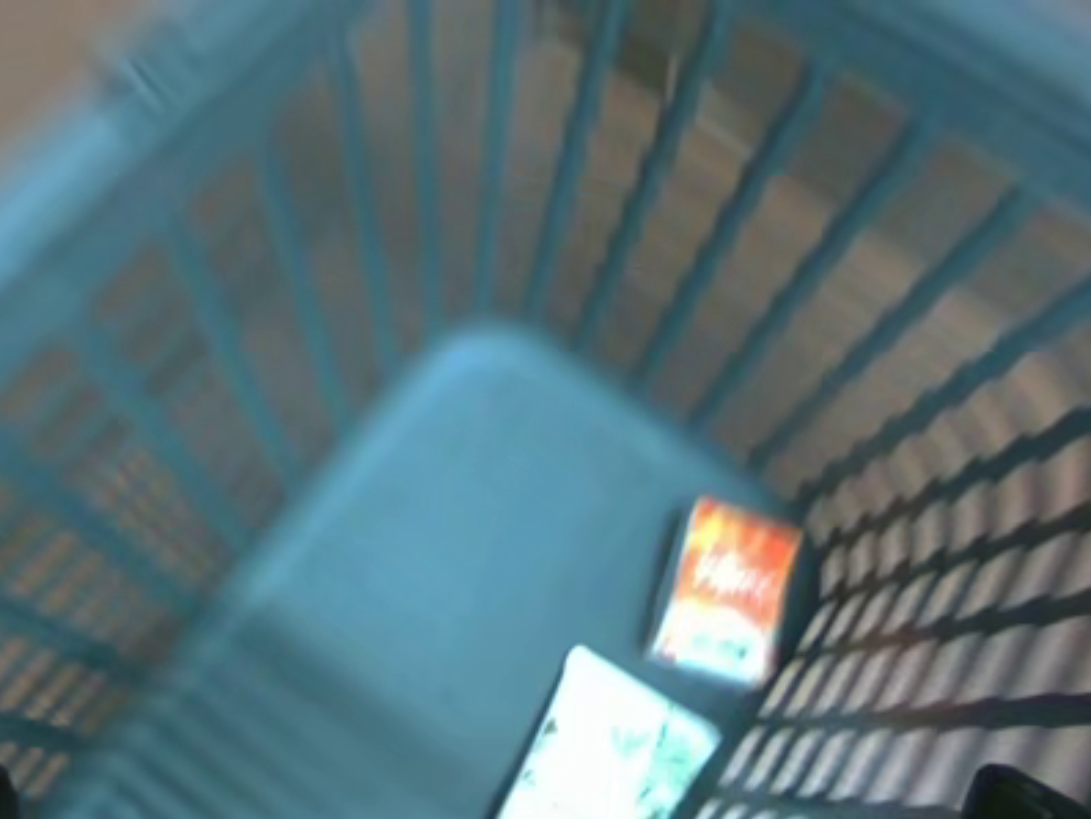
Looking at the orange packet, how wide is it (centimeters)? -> 5 centimetres
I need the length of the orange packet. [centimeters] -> 8 centimetres
